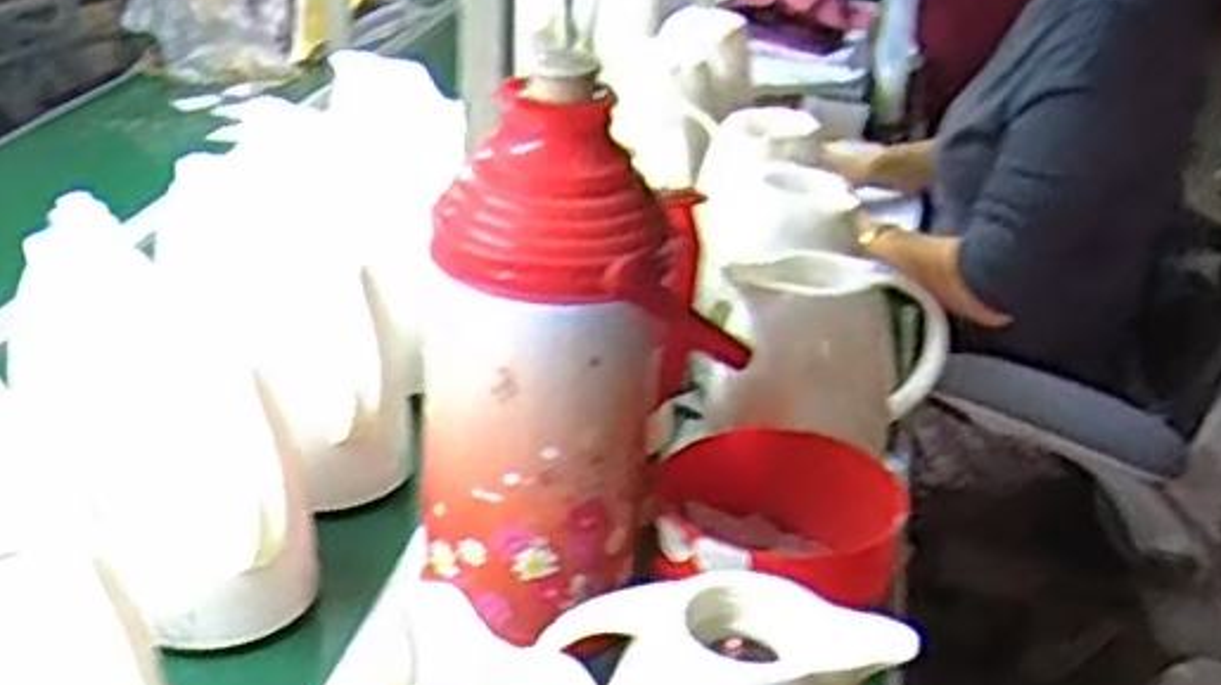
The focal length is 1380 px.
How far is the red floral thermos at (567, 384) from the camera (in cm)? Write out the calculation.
Edges: (581, 55), (515, 644)
Physical size across the view ≈ 37.9 cm
Apparent size = √((581 − 515)² + (644 − 55)²) = 593 px
Distance = focal length × physical size / apparent size = 1380 × 37.9 / 593 = 88.2 cm
